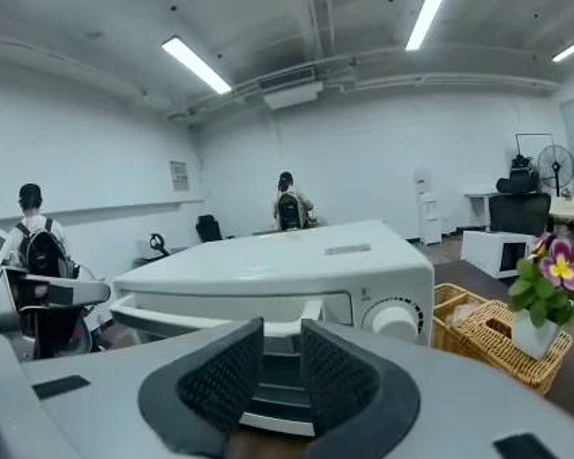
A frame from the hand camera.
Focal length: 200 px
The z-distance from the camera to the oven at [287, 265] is 21.1 centimetres.
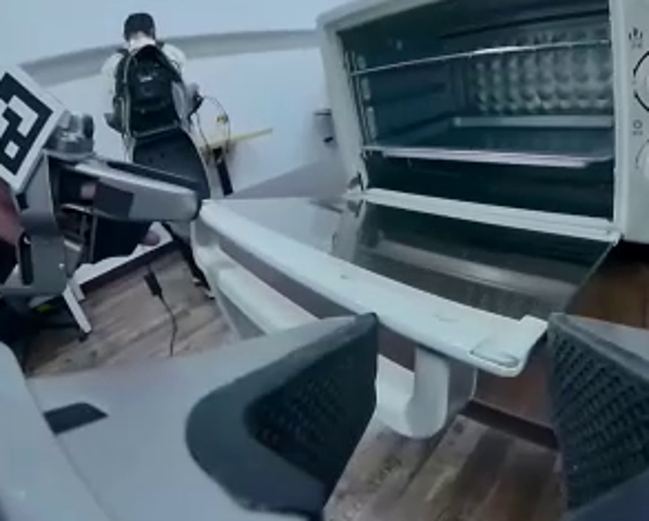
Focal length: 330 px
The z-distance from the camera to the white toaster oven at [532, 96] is 39.2 centimetres.
